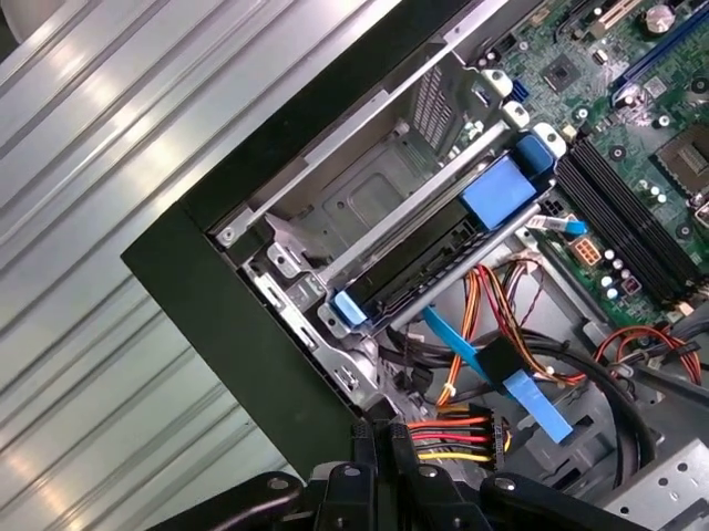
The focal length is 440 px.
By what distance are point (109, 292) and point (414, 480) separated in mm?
359

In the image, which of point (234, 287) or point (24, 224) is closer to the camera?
point (234, 287)

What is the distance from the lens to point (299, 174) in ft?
0.62

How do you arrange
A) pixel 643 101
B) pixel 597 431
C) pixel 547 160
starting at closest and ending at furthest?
pixel 547 160
pixel 597 431
pixel 643 101

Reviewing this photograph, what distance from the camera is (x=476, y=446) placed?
17.4 centimetres

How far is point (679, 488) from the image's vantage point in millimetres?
185

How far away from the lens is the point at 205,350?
0.619 feet

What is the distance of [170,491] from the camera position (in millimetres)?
376

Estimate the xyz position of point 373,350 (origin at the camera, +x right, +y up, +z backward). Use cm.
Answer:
(1.3, -5.2, -28.8)

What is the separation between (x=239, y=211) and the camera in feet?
0.62

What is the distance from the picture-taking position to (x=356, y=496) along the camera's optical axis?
0.311 feet

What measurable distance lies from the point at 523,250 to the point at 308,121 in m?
0.22

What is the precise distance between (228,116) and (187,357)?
20.8 cm

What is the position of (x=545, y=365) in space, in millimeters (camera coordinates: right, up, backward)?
(145, -71, -330)

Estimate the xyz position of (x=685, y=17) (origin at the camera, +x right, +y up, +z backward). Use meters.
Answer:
(0.241, 0.186, -0.317)

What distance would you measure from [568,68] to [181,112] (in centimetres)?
31.1

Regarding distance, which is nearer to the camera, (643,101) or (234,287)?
(234,287)

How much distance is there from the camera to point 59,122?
37.6 cm

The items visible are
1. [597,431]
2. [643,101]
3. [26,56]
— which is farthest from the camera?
[26,56]

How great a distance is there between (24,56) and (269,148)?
0.34 meters

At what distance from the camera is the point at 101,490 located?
0.38 m

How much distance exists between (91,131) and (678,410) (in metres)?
0.48

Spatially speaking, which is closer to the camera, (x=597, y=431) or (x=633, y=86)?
(x=597, y=431)
